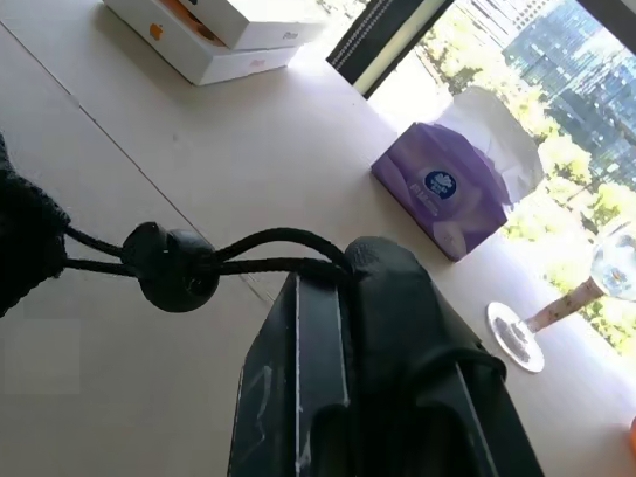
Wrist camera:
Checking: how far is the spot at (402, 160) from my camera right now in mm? 439
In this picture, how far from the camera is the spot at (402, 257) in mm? 81
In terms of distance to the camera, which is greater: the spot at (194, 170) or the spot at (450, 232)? spot at (450, 232)
